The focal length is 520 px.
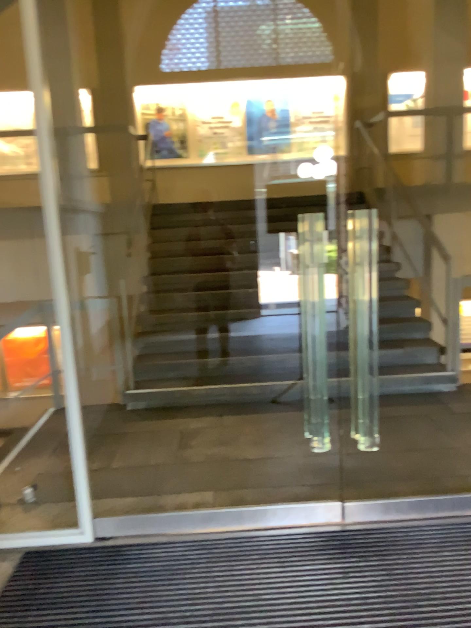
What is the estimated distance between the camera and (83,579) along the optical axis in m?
2.27

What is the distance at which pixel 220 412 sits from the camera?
4191mm

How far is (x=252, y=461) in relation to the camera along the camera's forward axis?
331 centimetres

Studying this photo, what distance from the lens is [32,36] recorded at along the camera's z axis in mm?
2162

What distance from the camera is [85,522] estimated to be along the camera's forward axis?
8.28ft

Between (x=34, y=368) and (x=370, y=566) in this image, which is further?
(x=34, y=368)

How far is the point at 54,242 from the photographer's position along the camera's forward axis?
7.59 feet

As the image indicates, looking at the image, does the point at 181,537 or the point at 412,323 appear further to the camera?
the point at 412,323

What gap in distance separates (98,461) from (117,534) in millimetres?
925

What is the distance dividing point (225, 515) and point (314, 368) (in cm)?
86

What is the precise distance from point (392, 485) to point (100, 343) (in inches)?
104

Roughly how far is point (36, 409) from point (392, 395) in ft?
9.70

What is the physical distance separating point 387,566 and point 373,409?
185 cm

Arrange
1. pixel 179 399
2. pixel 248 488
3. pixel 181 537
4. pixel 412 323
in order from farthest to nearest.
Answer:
pixel 412 323, pixel 179 399, pixel 248 488, pixel 181 537

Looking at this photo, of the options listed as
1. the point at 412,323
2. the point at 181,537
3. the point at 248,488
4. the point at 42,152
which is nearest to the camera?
the point at 42,152

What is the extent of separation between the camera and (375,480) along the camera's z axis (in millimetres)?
2949

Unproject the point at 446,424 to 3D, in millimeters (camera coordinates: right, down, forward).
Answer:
(1508, 835, 3670)

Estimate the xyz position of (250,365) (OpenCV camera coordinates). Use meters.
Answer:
(0.14, 0.53, 4.64)

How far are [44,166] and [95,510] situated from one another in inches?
67.7

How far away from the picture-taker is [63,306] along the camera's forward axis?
235 cm

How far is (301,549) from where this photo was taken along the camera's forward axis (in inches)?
94.8

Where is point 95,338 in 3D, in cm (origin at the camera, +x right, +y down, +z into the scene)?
(-119, 27, 441)

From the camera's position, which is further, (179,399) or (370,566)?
(179,399)
